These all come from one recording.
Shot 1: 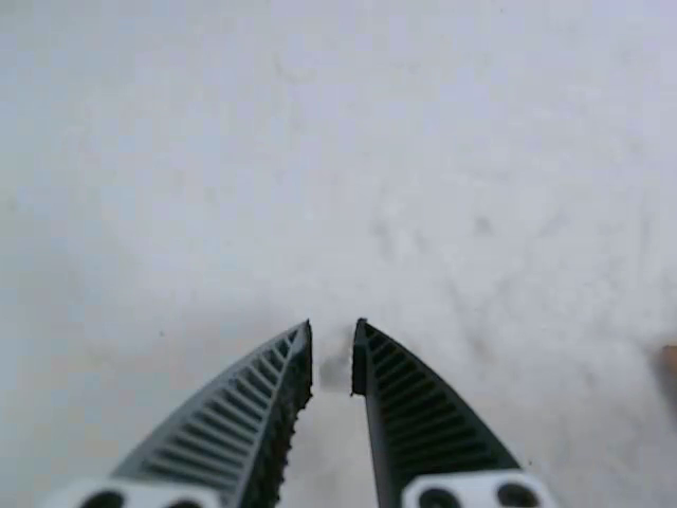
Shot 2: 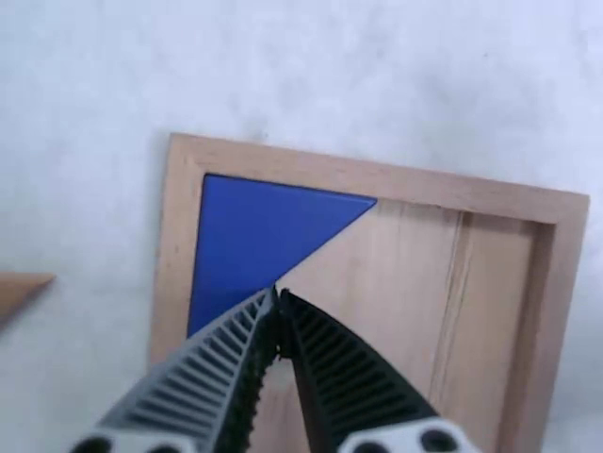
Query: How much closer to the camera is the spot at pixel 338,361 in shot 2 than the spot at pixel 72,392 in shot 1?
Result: 3.0 inches
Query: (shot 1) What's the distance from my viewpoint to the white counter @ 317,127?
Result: About 7.1 inches
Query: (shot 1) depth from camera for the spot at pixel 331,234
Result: About 6.8 inches
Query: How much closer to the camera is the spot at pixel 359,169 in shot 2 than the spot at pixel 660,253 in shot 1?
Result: 1.1 inches
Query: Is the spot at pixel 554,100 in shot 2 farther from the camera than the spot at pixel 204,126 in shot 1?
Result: No
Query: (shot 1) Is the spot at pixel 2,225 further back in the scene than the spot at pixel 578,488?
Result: Yes
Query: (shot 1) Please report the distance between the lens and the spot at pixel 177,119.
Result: About 7.5 inches
